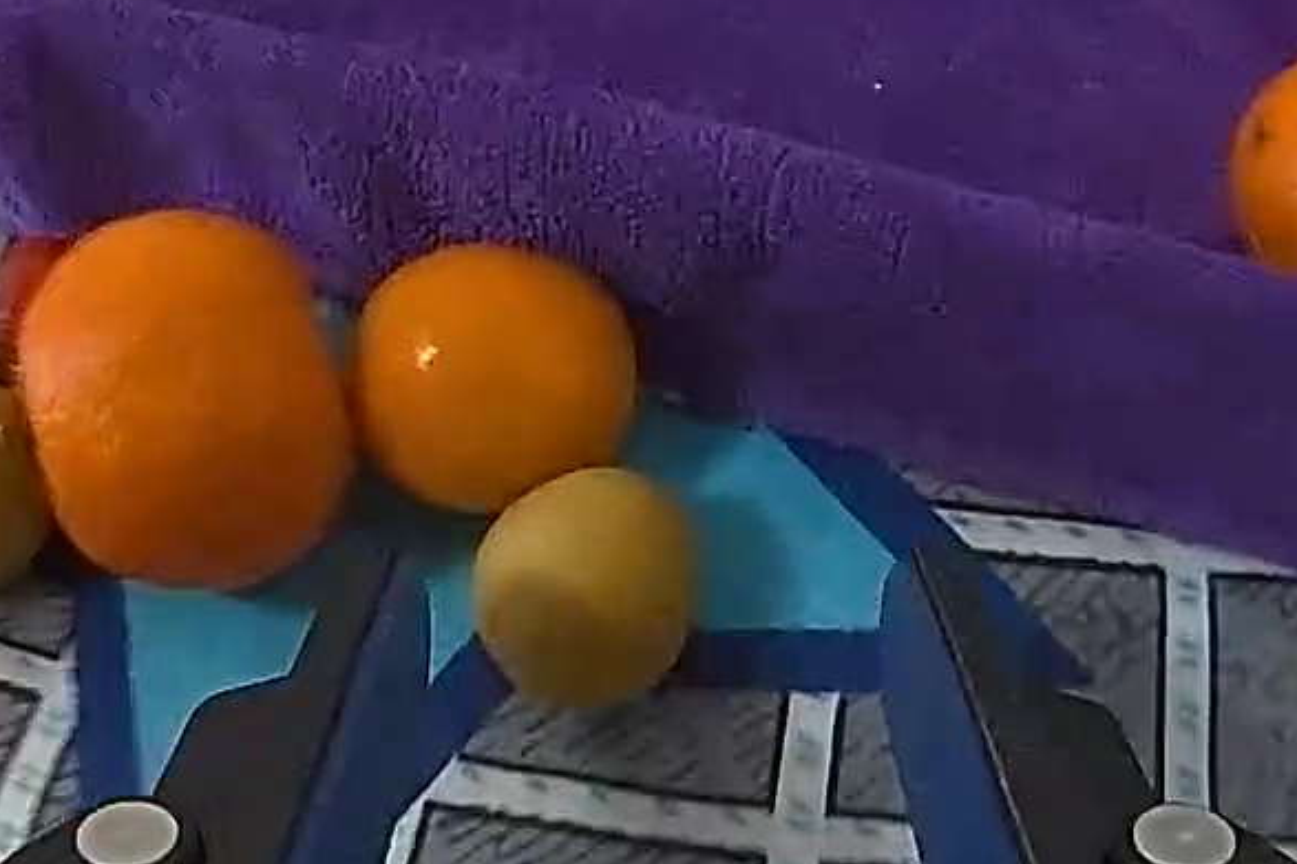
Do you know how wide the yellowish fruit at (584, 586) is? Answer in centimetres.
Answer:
About 2.3 centimetres.
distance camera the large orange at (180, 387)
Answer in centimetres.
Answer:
About 13.2 centimetres.
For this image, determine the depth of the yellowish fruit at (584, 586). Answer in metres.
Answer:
About 0.133 metres.
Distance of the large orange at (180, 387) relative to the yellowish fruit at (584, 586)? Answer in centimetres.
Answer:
About 4.6 centimetres.
